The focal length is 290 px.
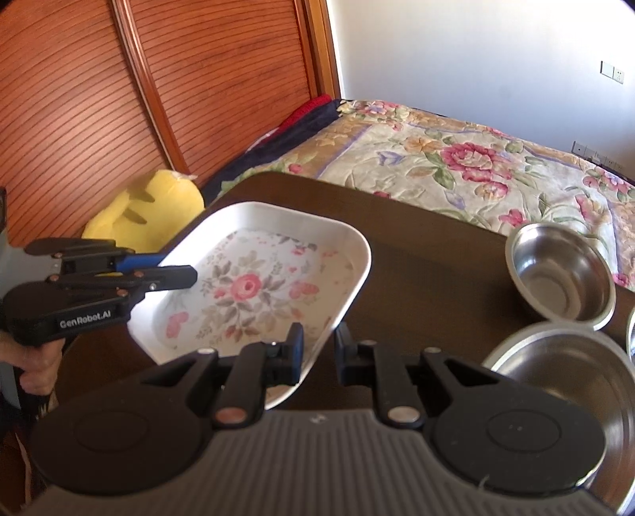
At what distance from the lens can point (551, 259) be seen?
0.238 metres

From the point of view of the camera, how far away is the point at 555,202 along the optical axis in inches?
27.09

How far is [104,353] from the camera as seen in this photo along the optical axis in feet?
0.866

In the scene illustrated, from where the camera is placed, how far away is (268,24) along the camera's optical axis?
79.2 cm

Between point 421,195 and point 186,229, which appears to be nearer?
point 186,229

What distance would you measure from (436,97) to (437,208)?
1.392 metres

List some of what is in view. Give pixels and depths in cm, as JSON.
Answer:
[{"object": "bed", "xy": [457, 167], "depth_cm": 85.2}, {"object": "larger bowl", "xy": [556, 381], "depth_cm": 16.8}]

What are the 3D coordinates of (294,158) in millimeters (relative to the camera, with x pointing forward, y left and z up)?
(914, 81, 330)

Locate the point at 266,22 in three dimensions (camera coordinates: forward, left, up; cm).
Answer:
(78.1, 18.8, 85.2)

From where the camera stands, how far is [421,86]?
64.91 inches

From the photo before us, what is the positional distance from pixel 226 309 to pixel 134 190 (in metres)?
0.653

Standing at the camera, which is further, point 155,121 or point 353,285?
point 155,121

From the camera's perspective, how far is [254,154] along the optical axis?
0.931m

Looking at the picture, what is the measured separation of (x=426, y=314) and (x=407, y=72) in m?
1.977

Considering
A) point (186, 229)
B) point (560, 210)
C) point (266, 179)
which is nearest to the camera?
point (186, 229)

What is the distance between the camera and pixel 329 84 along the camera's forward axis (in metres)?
1.927

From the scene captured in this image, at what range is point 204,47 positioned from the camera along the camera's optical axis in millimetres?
667

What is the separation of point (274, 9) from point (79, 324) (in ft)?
3.778
